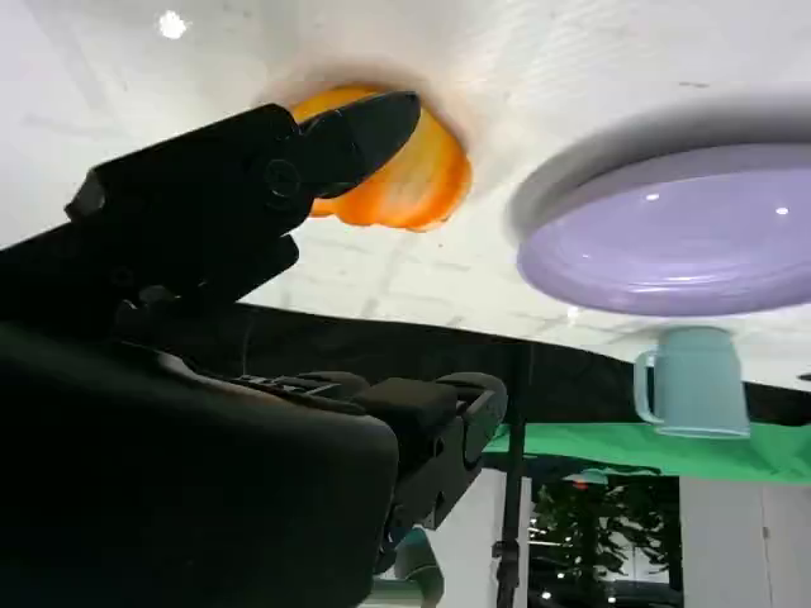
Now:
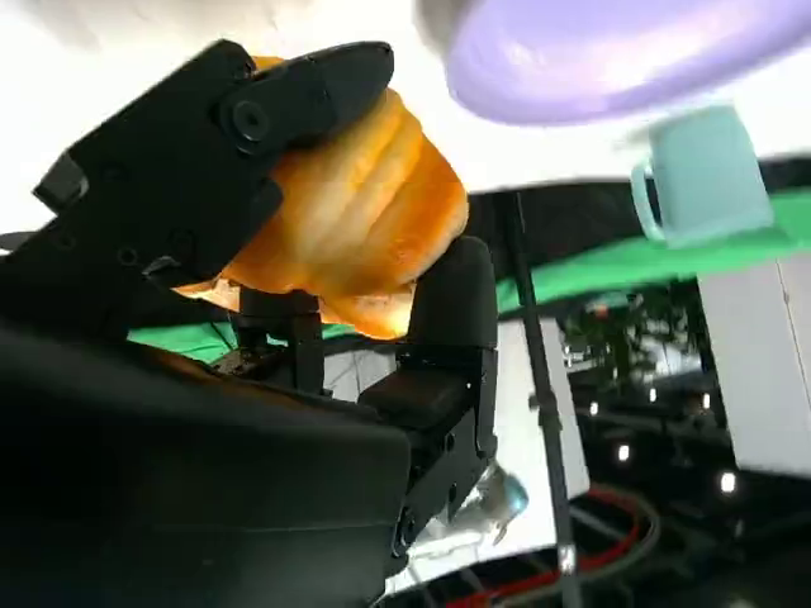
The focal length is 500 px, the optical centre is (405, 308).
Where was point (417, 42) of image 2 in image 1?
[505, 220]
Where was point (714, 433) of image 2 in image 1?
out of view
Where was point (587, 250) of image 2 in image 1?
[582, 418]
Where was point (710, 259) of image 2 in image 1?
[692, 461]
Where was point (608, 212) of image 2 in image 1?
[608, 390]
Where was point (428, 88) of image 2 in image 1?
[499, 250]
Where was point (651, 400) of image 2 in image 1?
[609, 602]
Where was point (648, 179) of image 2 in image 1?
[649, 367]
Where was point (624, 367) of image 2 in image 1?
[588, 556]
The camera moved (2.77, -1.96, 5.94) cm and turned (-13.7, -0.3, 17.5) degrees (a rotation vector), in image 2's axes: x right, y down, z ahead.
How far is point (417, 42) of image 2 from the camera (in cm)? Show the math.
Match in image 1: (505, 220)
Lens distortion: small
With the camera's turn undone = (505, 220) rotated by (13.7, 0.3, -17.5) degrees = (463, 61)
Disparity in x = 463 - 417 = 46 px
Pixels from centre = 463 - 405 = 58 px
Depth = (focal length * move right - pixels from centre * move ahead) / disparity = (500 * 2.77 - 58 * 5.94) / 46 = (1385 - 344.52) / 46 = 1040.48 / 46 = 22.6 cm
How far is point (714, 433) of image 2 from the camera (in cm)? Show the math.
Match in image 1: out of view, so can't triangulate
Depth by eye ~ 420.6 cm
